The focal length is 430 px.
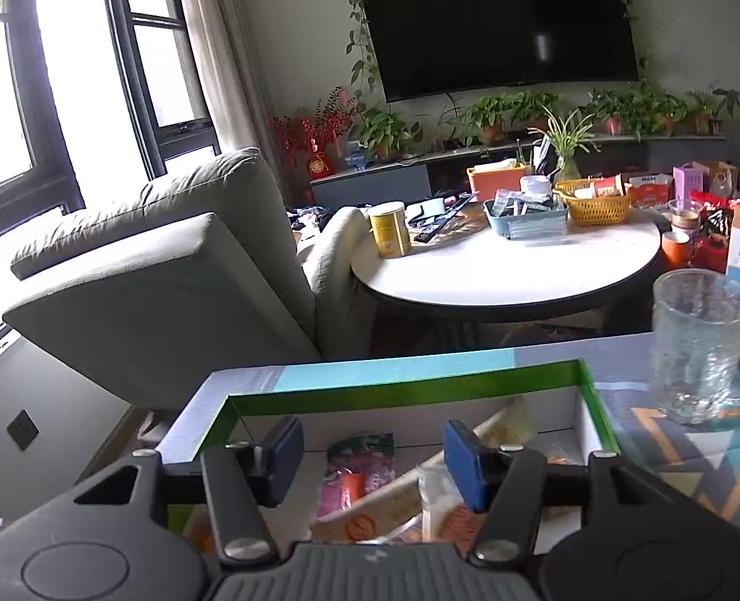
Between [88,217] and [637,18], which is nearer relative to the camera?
[88,217]

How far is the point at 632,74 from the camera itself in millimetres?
1935

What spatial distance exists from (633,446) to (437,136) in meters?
2.318

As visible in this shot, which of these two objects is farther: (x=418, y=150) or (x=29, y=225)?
(x=418, y=150)

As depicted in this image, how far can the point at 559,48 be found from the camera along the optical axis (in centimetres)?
195.6

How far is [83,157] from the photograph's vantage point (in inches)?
51.20

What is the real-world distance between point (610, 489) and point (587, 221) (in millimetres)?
959

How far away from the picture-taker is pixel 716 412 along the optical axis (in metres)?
0.248

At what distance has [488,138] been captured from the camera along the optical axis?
211.8 centimetres

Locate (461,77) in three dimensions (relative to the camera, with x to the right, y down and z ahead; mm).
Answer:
(514, -1270, 2149)

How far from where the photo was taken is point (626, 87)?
1990 mm

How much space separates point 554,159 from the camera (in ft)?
3.728

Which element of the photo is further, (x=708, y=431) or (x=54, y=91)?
(x=54, y=91)

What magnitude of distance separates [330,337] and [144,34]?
1.918m

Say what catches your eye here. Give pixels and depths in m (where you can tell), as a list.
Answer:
- round white table [507,271]: 0.770 m
- glass mug [699,345]
- long tan snack packet [398,502]: 0.233 m
- pink packet [355,474]: 0.293 m

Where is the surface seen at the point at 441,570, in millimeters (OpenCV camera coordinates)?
(10, 37, 49)

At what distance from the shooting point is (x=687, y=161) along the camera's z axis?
6.342 feet

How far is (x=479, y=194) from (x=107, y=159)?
4.703 ft
